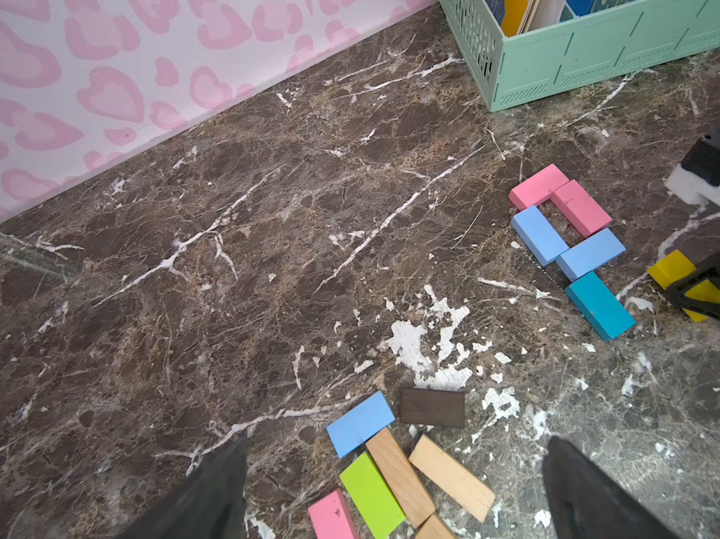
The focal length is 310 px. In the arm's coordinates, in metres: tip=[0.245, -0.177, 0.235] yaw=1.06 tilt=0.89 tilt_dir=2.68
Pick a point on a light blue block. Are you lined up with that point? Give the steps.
Light blue block: at (537, 231)
Going straight down, the gripper lands at: (410, 437)
Offset right in the image ≈ 0.144 m
Offset up in the image ≈ 0.192 m
Image right, in the arm's axes = (cos(yaw), sin(yaw)) = (cos(1.06), sin(1.06)) = (0.489, 0.872)
Image up, in the arm's axes = (-sin(yaw), cos(yaw)) = (-0.872, 0.489)
Move = offset right · image right + offset up · image up = 0.144 · (0.489, 0.872) + 0.192 · (-0.872, 0.489) = (-0.097, 0.219) m
New position = tip + move = (0.245, -0.177) + (-0.097, 0.219) = (0.148, 0.042) m
Distance to move = √((-0.097)² + 0.219²) = 0.240 m
Lined up (within 0.02 m)? 0.240 ≥ 0.02, so no
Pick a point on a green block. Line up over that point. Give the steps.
Green block: at (375, 502)
Going straight down, the gripper lands at: (410, 437)
Offset right in the image ≈ -0.031 m
Offset up in the image ≈ -0.047 m
Image right, in the arm's axes = (cos(yaw), sin(yaw)) = (cos(1.06), sin(1.06)) = (0.489, 0.872)
Image up, in the arm's axes = (-sin(yaw), cos(yaw)) = (-0.872, 0.489)
Move = offset right · image right + offset up · image up = -0.031 · (0.489, 0.872) + (-0.047) · (-0.872, 0.489) = (0.026, -0.050) m
New position = tip + move = (0.245, -0.177) + (0.026, -0.050) = (0.271, -0.227) m
Distance to move = √(0.026² + (-0.050)²) = 0.056 m
Lined up to begin with (within 0.02 m)? 0.056 ≥ 0.02, so no
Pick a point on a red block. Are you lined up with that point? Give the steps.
Red block: at (571, 199)
Going straight down, the gripper lands at: (410, 437)
Offset right in the image ≈ 0.187 m
Offset up in the image ≈ 0.227 m
Image right, in the arm's axes = (cos(yaw), sin(yaw)) = (cos(1.06), sin(1.06)) = (0.489, 0.872)
Image up, in the arm's axes = (-sin(yaw), cos(yaw)) = (-0.872, 0.489)
Move = offset right · image right + offset up · image up = 0.187 · (0.489, 0.872) + 0.227 · (-0.872, 0.489) = (-0.107, 0.274) m
New position = tip + move = (0.245, -0.177) + (-0.107, 0.274) = (0.138, 0.097) m
Distance to move = √((-0.107)² + 0.274²) = 0.294 m
Lined up (within 0.02 m)? 0.294 ≥ 0.02, so no
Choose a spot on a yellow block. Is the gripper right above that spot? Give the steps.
Yellow block: at (674, 266)
Going straight down, the gripper lands at: (410, 437)
Offset right in the image ≈ 0.263 m
Offset up in the image ≈ 0.143 m
Image right, in the arm's axes = (cos(yaw), sin(yaw)) = (cos(1.06), sin(1.06)) = (0.489, 0.872)
Image up, in the arm's axes = (-sin(yaw), cos(yaw)) = (-0.872, 0.489)
Move = offset right · image right + offset up · image up = 0.263 · (0.489, 0.872) + 0.143 · (-0.872, 0.489) = (0.004, 0.299) m
New position = tip + move = (0.245, -0.177) + (0.004, 0.299) = (0.249, 0.122) m
Distance to move = √(0.004² + 0.299²) = 0.299 m
Lined up (within 0.02 m)? 0.299 ≥ 0.02, so no
